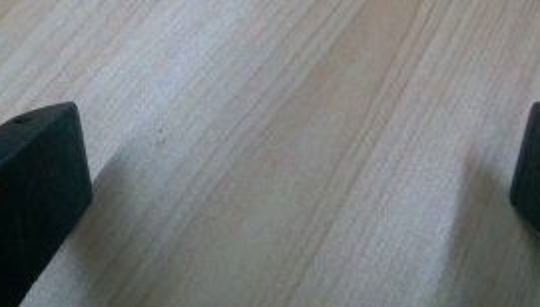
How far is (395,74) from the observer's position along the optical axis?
10.7cm

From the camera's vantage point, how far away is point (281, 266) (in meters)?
0.09

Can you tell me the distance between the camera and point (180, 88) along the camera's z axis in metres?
0.10

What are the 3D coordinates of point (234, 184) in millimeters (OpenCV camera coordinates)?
(-8, 7, 97)

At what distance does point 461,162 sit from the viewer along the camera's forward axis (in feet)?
0.33

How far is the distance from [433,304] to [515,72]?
0.06 meters

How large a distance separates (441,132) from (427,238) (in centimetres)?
2.5

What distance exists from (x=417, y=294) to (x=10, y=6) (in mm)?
122

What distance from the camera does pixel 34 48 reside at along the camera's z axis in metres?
0.11

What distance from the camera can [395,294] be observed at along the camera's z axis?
0.09 m

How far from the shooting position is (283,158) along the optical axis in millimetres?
99

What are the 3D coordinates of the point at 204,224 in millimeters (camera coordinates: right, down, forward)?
(-14, 15, 95)

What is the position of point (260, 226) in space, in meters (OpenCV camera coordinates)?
(-0.002, 0.016, 0.094)

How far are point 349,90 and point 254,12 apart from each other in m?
0.03

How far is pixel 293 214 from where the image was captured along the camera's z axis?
0.10m

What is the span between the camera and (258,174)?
98 millimetres

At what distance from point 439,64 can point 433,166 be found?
2.7cm

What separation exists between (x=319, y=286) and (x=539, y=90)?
7.2cm
